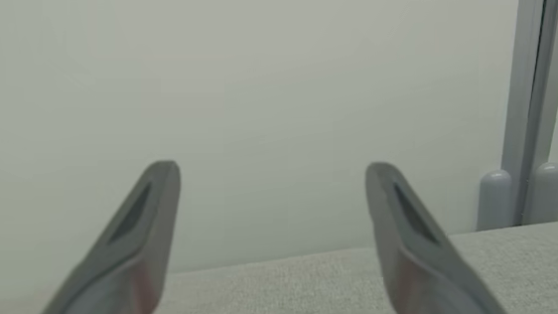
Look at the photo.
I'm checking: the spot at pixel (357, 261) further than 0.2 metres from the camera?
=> yes
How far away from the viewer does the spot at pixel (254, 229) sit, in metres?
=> 0.652 metres
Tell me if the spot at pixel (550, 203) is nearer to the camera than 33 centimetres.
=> no
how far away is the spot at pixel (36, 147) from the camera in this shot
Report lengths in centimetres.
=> 58.6 centimetres
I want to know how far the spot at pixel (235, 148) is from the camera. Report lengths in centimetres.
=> 59.3 centimetres
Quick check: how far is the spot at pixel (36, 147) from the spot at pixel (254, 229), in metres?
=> 0.288 metres
